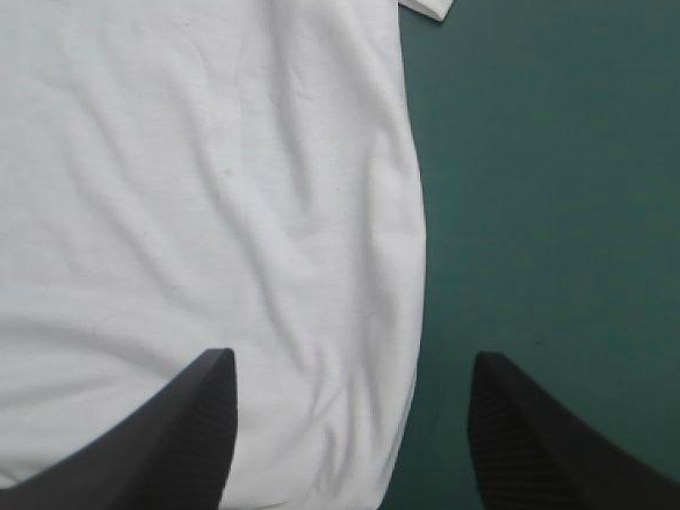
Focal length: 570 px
[request] Is the gripper going to be short of the T-shirt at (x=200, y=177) even after moving 0.1 meters in the direction it points? Write 1 for yes and 0 for no.
[reply] 1
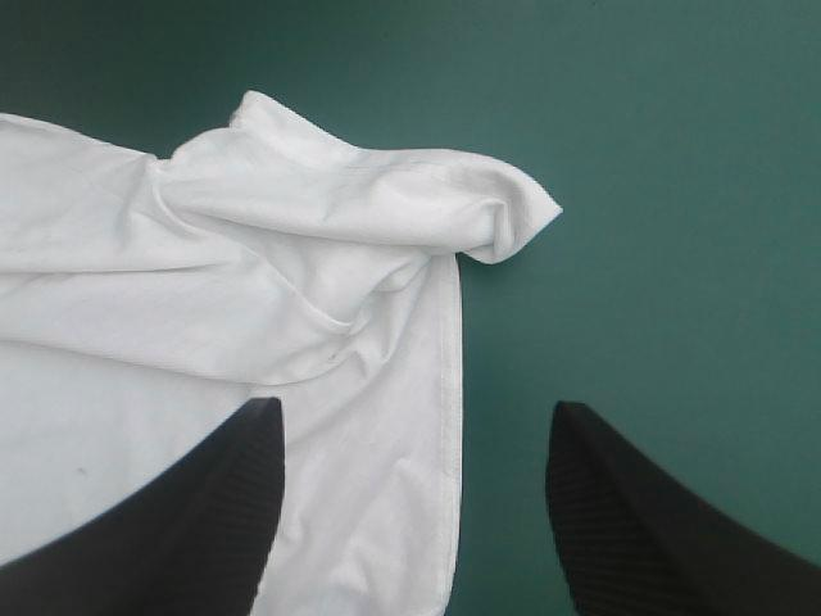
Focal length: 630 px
[request] Is the gripper going to be short of the white T-shirt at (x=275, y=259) even after moving 0.11 meters in the direction it points? Write 1 for yes and 0 for no.
[reply] 1
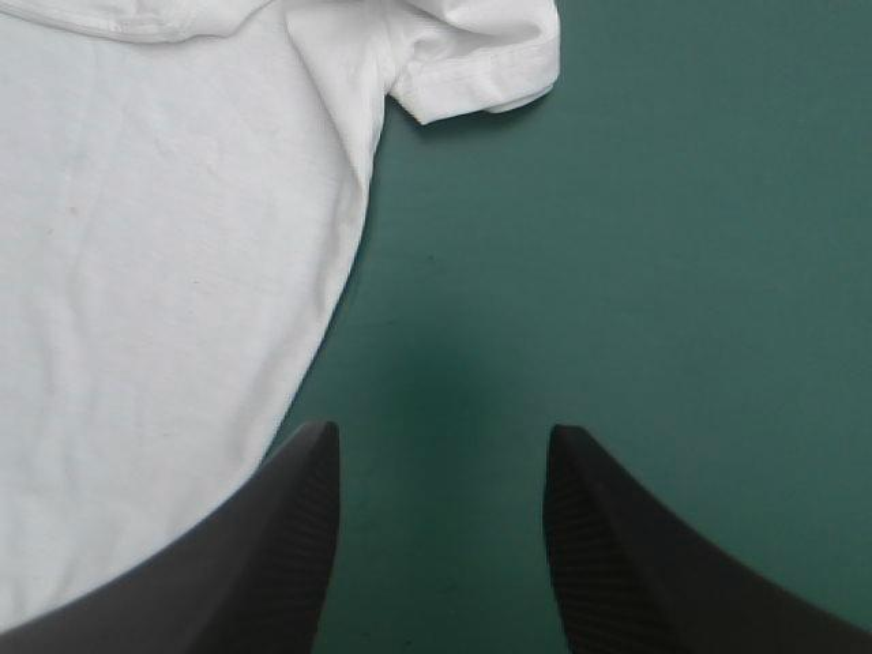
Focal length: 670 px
[request] Is the gripper going to be short of the white T-shirt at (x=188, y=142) even after moving 0.089 meters in the direction it points? Write 1 for yes and 0 for no.
[reply] 1
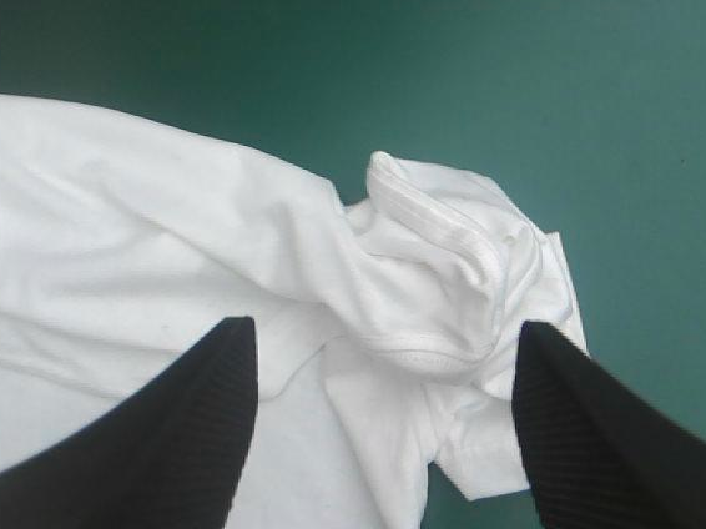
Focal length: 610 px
[request] Is the gripper going to be short of the white T-shirt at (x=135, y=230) even after moving 0.4 meters in the direction it points? Write 1 for yes and 0 for no.
[reply] 0
